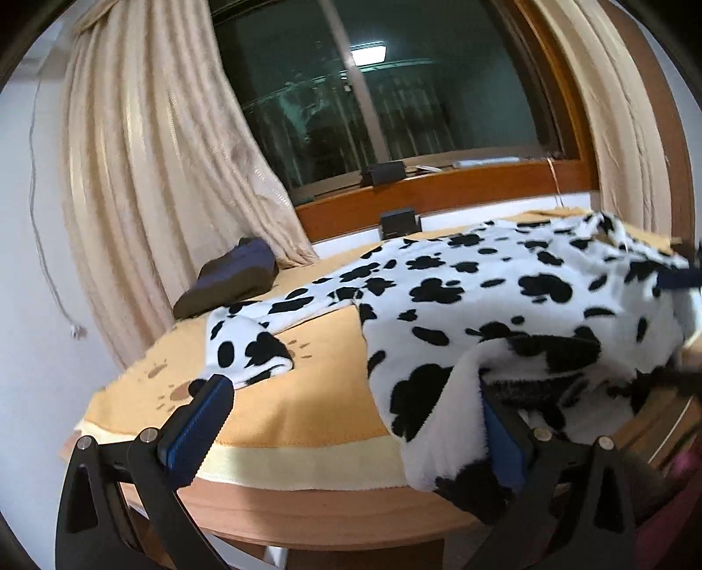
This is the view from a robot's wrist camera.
(1) Range to the surface at (556, 181)?
Solution: 65.4cm
(2) Range to the surface at (192, 461)?
Solution: 6.6cm
(3) Range to the surface at (372, 446)?
Solution: 16.9cm
(4) Range to the surface at (428, 115)?
Solution: 76.7cm
